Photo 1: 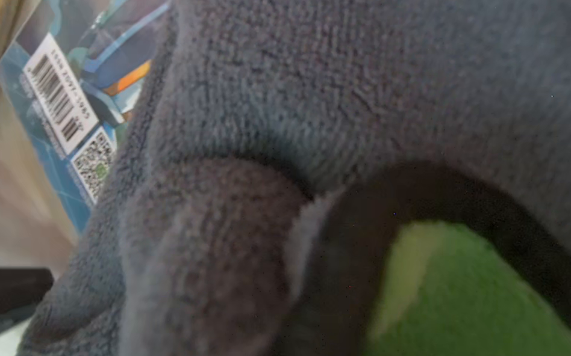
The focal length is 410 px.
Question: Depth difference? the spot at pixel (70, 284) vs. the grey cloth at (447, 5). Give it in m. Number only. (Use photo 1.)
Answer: 0.023

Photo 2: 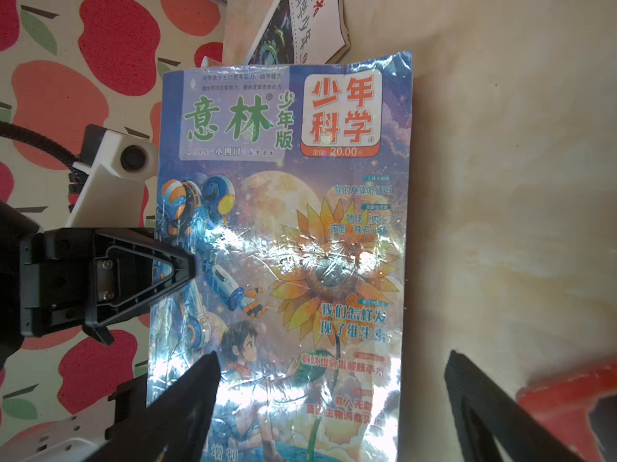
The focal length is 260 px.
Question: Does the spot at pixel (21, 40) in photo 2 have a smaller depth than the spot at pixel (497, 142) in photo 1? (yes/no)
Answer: No.

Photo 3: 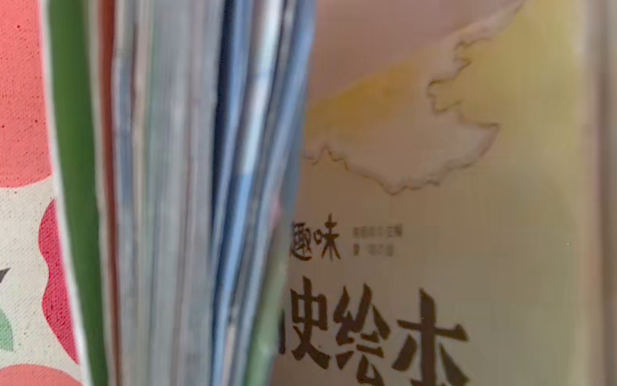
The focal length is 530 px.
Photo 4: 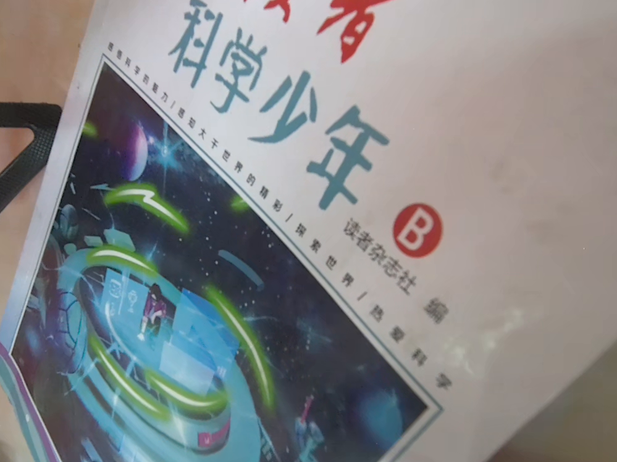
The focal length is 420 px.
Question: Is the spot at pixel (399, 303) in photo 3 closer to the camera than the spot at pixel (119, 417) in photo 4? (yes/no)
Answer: Yes.

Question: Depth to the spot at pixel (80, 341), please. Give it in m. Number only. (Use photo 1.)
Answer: 0.084

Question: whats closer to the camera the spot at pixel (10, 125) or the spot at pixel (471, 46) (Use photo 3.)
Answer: spot at pixel (471, 46)

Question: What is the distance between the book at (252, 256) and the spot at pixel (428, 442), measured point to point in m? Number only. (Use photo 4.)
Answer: 0.066

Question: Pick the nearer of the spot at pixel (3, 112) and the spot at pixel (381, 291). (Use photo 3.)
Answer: spot at pixel (381, 291)

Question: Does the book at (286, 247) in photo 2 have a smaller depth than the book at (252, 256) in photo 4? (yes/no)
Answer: No.

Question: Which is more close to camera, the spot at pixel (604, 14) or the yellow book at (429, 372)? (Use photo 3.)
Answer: spot at pixel (604, 14)

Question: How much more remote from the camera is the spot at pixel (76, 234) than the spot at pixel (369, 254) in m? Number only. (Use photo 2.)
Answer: 0.030

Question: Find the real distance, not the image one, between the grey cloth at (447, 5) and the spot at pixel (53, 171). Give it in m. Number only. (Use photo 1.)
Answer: 0.127

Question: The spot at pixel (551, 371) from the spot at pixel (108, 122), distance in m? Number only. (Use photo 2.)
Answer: 0.766

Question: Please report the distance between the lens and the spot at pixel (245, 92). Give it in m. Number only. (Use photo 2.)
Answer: 0.180

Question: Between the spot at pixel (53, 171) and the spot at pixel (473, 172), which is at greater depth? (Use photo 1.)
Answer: spot at pixel (53, 171)

